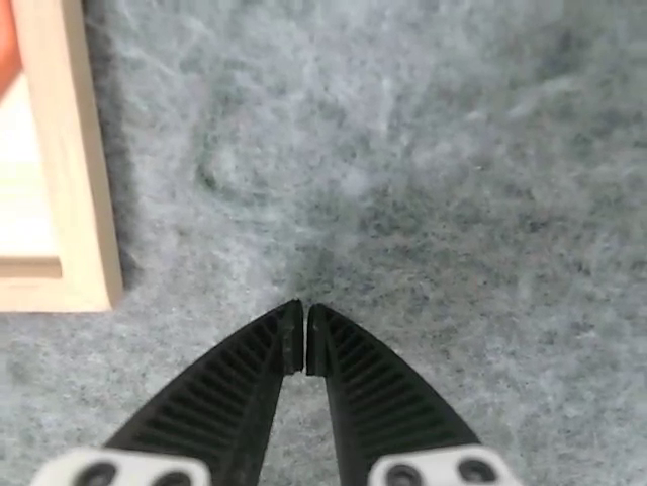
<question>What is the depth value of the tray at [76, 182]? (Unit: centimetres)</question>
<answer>Roughly 10.6 centimetres from the viewpoint.</answer>
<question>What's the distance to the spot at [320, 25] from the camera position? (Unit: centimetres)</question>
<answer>It's about 10.4 centimetres away.</answer>
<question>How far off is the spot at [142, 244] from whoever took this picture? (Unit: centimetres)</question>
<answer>Estimated at 12.2 centimetres.</answer>
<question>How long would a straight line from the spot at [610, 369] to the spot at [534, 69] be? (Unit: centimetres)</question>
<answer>roughly 8.9 centimetres</answer>
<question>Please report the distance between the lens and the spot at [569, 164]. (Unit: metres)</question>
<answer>Approximately 0.114 metres.</answer>
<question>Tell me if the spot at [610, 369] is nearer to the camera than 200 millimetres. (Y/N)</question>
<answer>Y.</answer>
